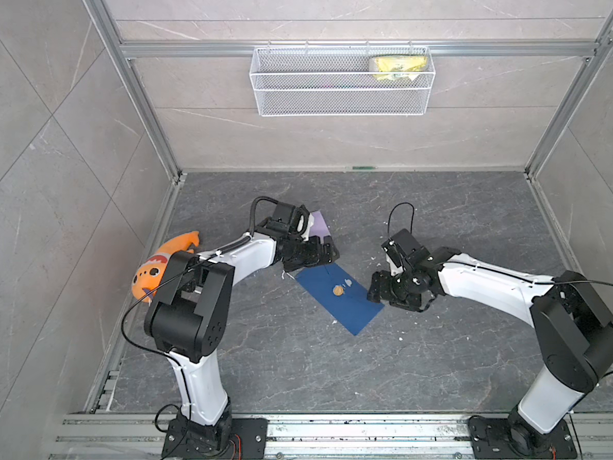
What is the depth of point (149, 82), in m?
1.024
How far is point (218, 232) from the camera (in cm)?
107.9
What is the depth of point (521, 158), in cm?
124.5
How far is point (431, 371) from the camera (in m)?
0.837
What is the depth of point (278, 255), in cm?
73.6
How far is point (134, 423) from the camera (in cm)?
78.4
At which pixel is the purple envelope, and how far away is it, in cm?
(319, 228), 109.8 cm
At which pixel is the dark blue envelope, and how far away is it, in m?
(342, 295), 0.948 m
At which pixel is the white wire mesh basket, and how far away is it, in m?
(309, 86), 0.897 m
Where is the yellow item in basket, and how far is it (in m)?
(388, 68), 0.859 m
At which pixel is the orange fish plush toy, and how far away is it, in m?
(152, 270), 0.892 m
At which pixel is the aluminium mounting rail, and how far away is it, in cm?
(87, 438), 76.5 cm
